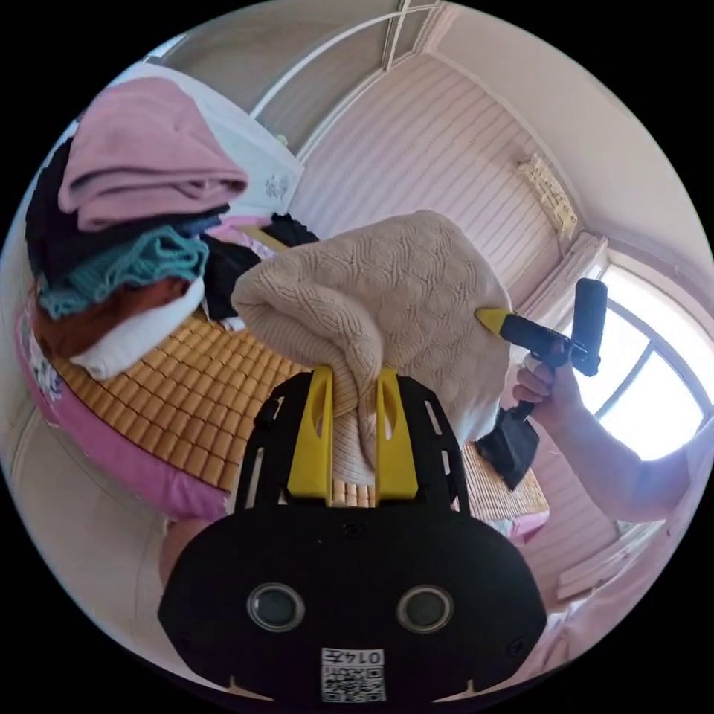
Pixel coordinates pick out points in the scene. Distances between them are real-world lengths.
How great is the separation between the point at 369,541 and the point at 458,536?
0.024 m

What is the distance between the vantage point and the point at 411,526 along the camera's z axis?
45 mm

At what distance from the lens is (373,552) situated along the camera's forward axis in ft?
0.129

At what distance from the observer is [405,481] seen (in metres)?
0.063

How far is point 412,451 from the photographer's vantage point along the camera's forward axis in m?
0.073

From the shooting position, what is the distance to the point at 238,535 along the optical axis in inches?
1.54

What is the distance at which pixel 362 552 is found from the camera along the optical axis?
0.129 feet

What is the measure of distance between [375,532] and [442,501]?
0.083 ft

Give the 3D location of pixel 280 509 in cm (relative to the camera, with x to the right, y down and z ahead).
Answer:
(-2.3, 4.1, 4.8)

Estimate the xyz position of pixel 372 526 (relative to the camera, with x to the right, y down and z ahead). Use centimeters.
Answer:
(0.3, 4.3, 4.6)

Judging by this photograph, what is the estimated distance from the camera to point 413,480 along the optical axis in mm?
64

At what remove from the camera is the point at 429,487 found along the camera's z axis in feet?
0.199

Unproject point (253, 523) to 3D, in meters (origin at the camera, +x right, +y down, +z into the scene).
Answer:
(-0.030, 0.044, 0.043)

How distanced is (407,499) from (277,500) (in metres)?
0.042

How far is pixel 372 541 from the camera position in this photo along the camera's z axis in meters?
0.042
